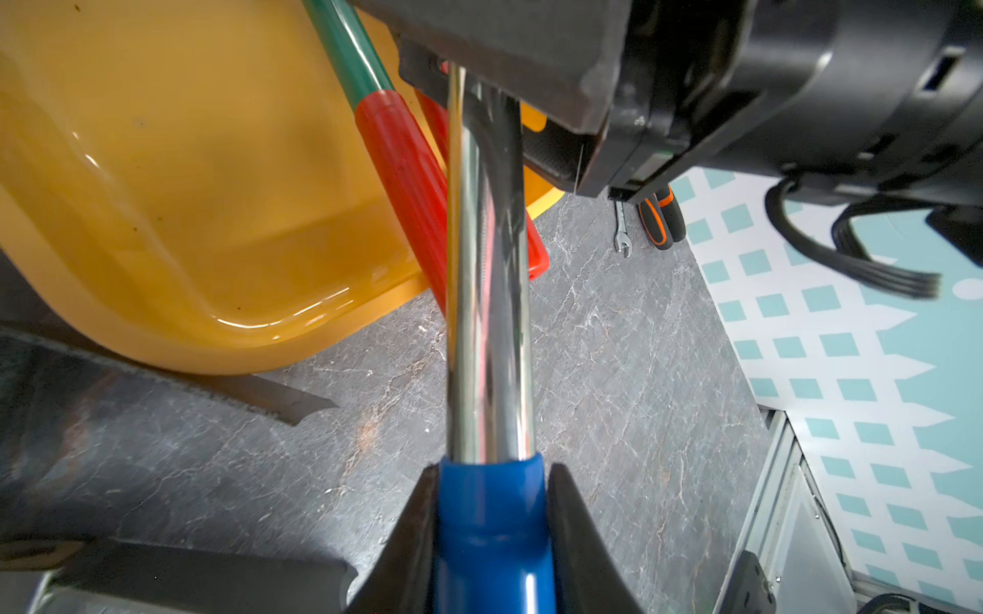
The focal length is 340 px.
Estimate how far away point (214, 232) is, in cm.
17.0
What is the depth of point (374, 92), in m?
0.146
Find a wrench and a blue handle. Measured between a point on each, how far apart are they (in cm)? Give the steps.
Wrench: pixel (622, 244), depth ~ 36.4 cm
Blue handle: pixel (493, 570), depth ~ 7.3 cm
Difference in the image plane ~ 17.4 cm
Depth difference = 36.4 - 7.3 = 29.1 cm
Total distance = sqrt(difference in the image plane**2 + depth difference**2) = sqrt(17.4**2 + 29.1**2) = 33.9 cm
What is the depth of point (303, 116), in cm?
20.5
